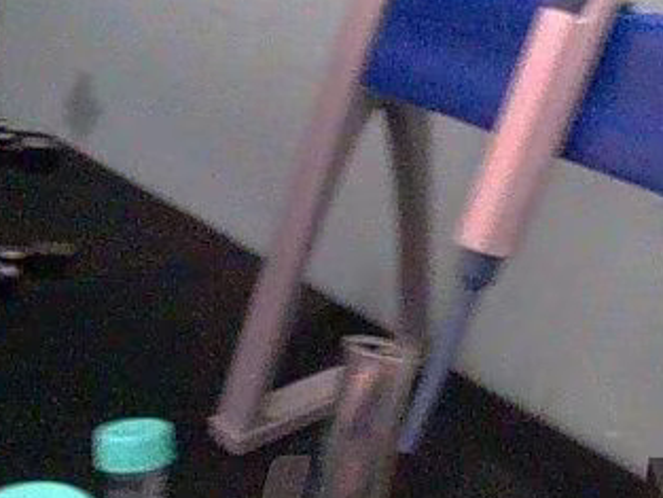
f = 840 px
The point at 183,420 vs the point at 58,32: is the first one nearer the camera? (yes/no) Yes
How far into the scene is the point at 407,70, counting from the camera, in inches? Close to 15.8 inches.
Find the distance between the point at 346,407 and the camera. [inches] Maybe 8.7 inches.
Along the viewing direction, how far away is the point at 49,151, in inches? Somewhere near 17.4 inches.
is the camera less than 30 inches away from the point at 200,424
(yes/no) Yes
